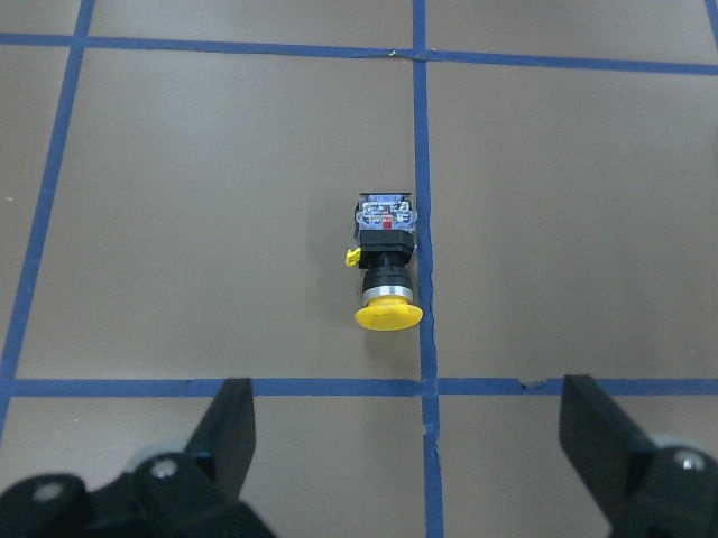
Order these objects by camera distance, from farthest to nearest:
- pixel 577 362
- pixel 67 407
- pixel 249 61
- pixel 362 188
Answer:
pixel 249 61
pixel 362 188
pixel 577 362
pixel 67 407

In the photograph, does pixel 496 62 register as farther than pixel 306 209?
Yes

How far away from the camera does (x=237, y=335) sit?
0.309 metres

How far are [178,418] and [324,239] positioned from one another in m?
0.135

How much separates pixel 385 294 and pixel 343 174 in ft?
0.327

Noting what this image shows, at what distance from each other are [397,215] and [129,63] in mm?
222

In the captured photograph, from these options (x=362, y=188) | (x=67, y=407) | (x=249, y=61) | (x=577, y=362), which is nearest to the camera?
(x=67, y=407)

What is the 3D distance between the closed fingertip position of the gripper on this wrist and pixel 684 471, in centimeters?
7.8

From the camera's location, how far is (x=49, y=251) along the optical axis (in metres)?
0.318

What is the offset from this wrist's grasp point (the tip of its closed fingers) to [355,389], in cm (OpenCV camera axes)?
(-1.9, 3.2, 14.5)

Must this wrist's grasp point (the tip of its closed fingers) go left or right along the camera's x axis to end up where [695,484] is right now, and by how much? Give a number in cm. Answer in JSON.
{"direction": "right", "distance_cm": 4.7}

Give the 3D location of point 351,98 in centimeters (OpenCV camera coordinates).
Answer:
(-1.2, -11.8, 36.7)

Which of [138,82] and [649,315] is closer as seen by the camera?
[649,315]

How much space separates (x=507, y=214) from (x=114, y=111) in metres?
0.271

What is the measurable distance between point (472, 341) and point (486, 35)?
23.2 centimetres

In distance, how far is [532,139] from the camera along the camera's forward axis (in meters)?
0.366

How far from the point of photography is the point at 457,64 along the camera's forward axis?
382 millimetres

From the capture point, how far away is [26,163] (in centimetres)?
33.6

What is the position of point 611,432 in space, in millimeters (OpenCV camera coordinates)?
(53, 36, 114)

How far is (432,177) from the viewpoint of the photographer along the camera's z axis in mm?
351

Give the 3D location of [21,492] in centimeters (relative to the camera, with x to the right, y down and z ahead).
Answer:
(-6.1, 4.0, 9.2)

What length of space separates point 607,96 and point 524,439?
0.828 feet

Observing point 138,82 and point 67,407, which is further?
point 138,82

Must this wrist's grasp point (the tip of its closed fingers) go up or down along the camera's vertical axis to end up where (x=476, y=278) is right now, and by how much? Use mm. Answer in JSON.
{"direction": "up", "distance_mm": 31}

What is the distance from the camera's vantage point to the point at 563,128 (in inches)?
14.59

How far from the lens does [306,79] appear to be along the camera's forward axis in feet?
1.210

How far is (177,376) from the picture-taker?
0.985ft
